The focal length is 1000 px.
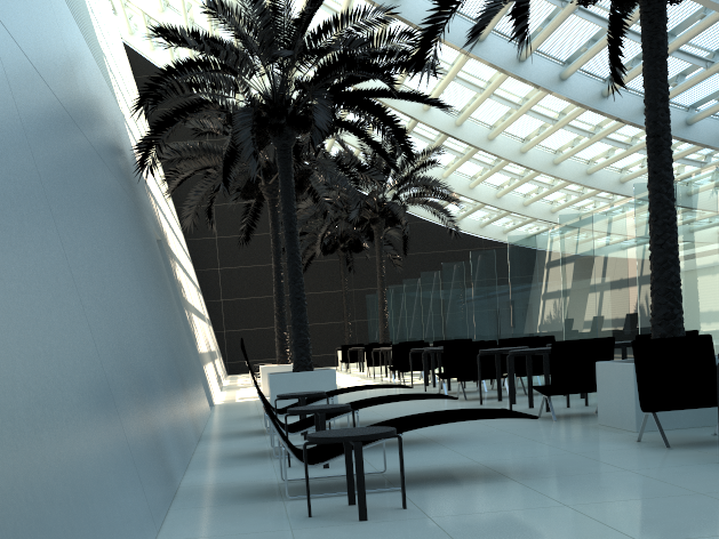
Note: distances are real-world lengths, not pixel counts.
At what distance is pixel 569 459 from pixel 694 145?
17883 millimetres

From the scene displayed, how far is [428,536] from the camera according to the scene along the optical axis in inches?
206

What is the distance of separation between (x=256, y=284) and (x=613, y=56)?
28.7m

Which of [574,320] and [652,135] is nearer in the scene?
[652,135]

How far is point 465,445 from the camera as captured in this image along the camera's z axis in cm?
930

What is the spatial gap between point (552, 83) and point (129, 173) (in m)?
10.3

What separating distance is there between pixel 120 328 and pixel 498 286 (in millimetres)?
14151

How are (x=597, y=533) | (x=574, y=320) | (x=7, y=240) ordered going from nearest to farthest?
(x=7, y=240)
(x=597, y=533)
(x=574, y=320)

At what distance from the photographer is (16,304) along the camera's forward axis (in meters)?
4.01

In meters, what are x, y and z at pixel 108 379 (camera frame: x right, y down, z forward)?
(-1.50, 0.65, 5.87)

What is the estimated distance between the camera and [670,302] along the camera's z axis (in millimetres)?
9998

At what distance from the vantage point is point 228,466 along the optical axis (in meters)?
9.00

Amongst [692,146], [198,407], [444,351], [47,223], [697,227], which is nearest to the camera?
[47,223]

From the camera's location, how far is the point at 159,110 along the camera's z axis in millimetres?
39961

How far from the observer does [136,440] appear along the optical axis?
624cm

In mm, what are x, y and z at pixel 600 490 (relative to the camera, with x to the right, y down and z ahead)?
(1542, 1404, 6325)

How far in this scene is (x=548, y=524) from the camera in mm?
5332

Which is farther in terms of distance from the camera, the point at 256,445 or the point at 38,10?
the point at 256,445

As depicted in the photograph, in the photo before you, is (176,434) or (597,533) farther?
(176,434)

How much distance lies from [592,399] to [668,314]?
403 cm

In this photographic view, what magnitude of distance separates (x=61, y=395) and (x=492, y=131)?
80.1ft

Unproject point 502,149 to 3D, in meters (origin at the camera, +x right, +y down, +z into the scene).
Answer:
(3.82, -3.13, 28.32)

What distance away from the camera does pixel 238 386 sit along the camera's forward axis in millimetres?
27454
